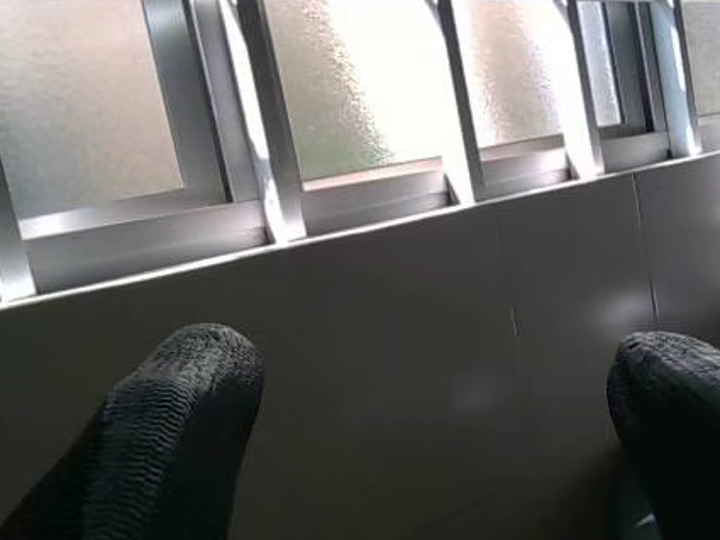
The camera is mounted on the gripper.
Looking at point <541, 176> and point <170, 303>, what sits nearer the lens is point <170, 303>.
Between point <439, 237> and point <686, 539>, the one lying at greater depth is point <439, 237>.
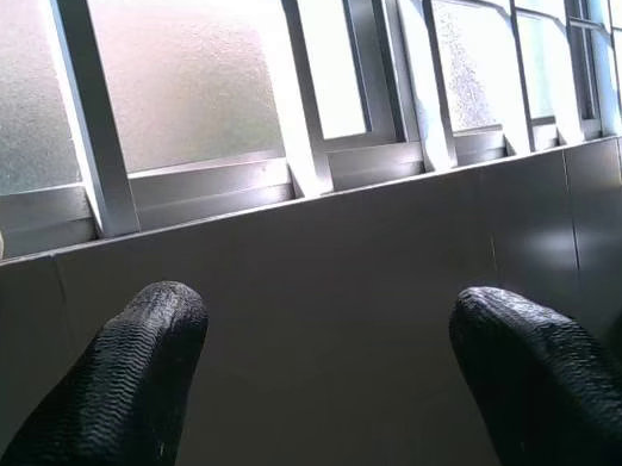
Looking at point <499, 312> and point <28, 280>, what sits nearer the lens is point <499, 312>.
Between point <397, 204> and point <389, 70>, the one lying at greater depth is point <389, 70>.
